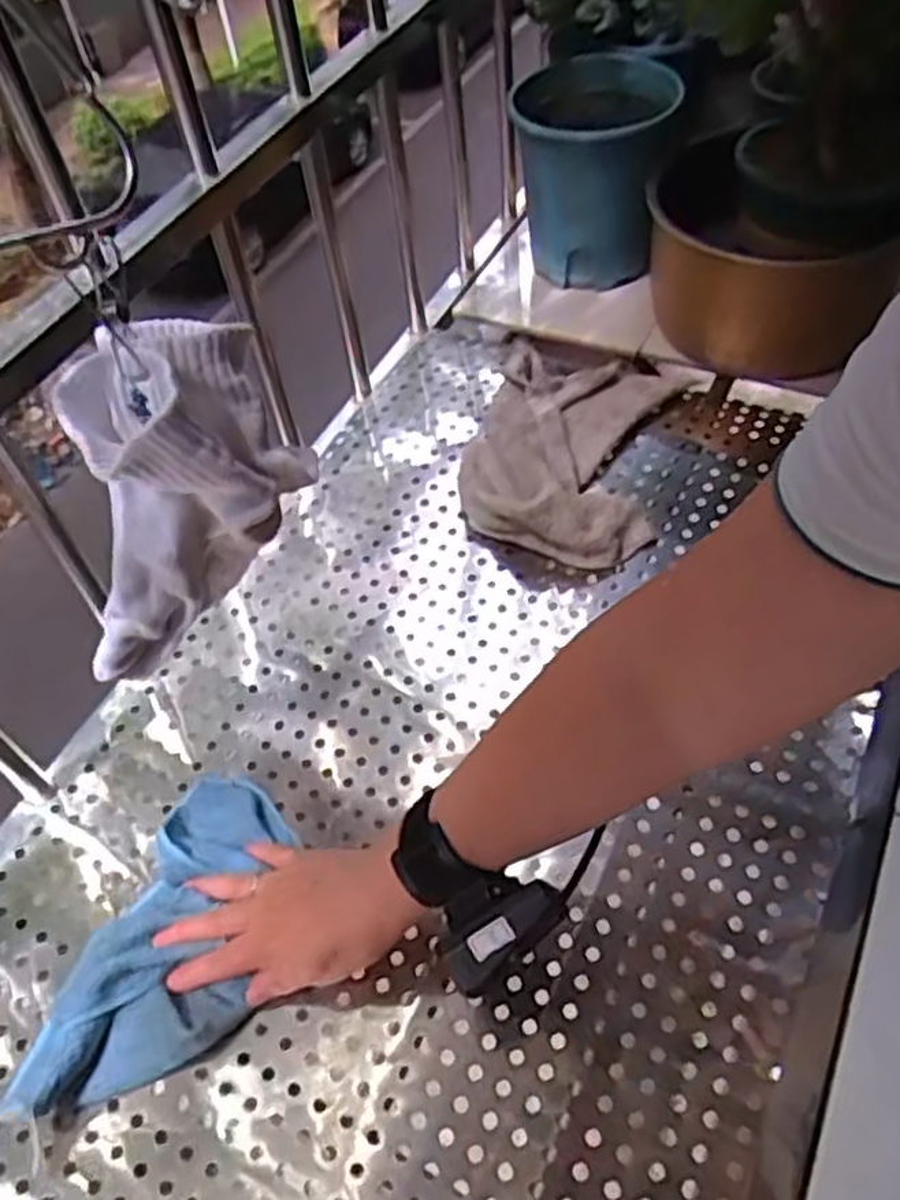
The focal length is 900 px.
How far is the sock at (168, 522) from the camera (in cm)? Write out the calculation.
Edges: (149, 319), (149, 676)
Real size ≈ 18.5 cm
Apparent size = 676 - 319 = 357 px
Distance = focal length * real size / apparent size = 900 * 18.5 / 357 = 46.6 cm
